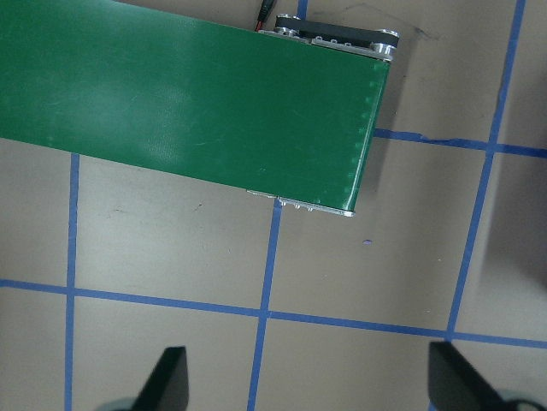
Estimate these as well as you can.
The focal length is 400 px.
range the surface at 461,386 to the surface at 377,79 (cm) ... 32.3
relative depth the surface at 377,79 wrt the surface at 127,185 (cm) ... -9.4
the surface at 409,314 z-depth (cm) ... 51.1
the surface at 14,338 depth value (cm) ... 51.8
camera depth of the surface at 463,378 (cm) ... 11.8
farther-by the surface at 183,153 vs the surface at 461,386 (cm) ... 28.3
